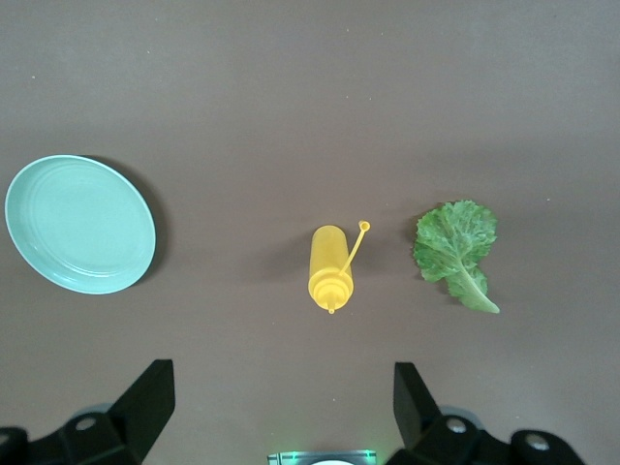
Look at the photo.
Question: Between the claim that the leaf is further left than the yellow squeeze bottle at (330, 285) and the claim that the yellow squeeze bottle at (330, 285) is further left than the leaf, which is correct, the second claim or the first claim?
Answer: the second claim

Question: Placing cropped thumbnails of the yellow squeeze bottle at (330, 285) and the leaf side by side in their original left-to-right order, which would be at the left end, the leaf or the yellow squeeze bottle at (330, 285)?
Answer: the yellow squeeze bottle

